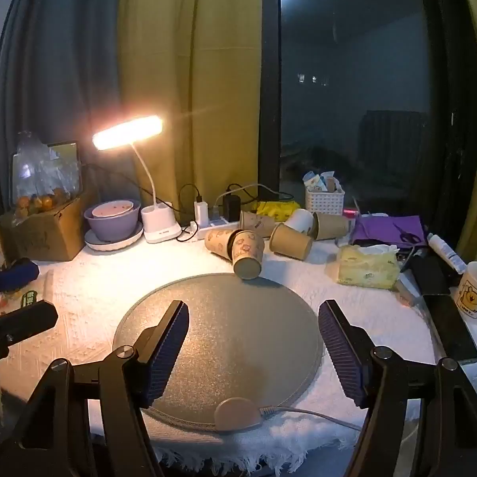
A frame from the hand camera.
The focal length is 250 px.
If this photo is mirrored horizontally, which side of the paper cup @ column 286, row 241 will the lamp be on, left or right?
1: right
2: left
1
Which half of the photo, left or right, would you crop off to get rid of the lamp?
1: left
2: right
1
